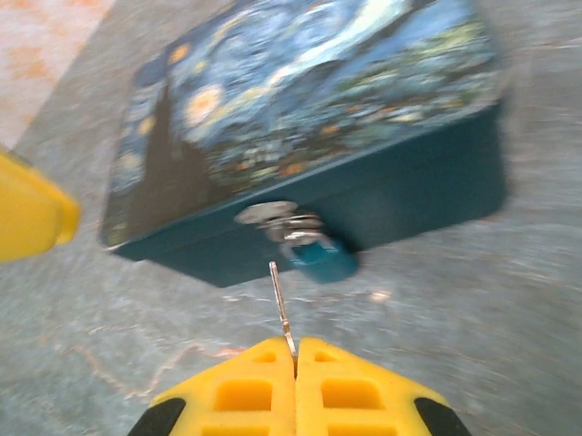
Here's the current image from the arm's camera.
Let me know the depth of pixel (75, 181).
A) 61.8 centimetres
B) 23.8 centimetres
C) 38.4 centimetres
C) 38.4 centimetres
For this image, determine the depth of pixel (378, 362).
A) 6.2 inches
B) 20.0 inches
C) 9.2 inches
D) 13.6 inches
A) 6.2 inches
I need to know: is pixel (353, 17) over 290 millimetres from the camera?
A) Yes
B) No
B) No
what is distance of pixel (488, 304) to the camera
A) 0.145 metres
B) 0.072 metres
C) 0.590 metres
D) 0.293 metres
A) 0.145 metres
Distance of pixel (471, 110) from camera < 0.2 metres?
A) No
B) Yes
B) Yes
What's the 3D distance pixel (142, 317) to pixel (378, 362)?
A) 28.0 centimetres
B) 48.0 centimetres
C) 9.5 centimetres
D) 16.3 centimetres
D) 16.3 centimetres
